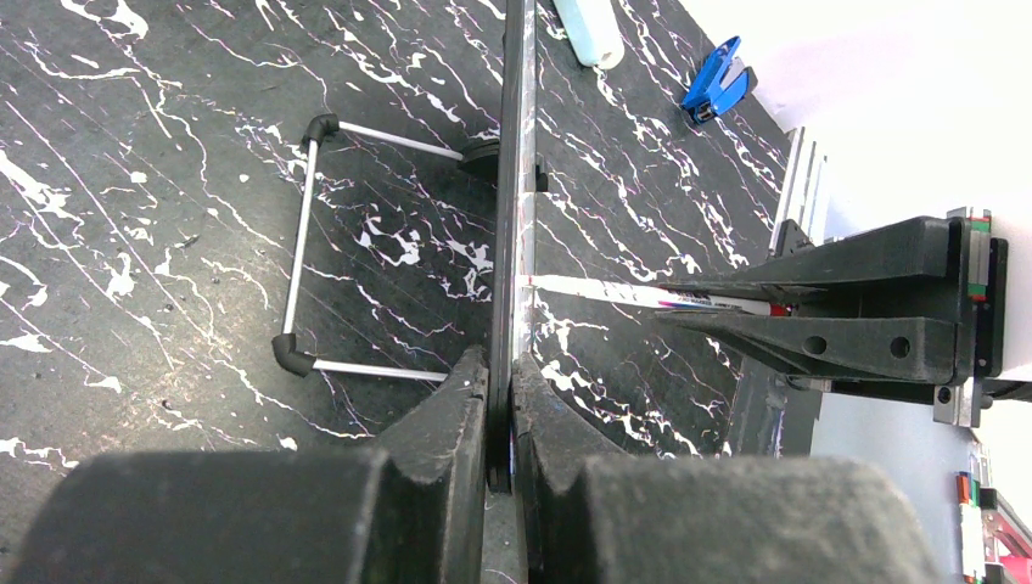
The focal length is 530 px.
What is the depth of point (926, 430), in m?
0.718
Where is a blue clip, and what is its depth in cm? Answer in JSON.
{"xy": [725, 79], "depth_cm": 59.8}
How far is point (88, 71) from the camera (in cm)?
25.8
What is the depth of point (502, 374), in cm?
12.4
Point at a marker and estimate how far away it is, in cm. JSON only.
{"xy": [650, 297], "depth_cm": 26.5}
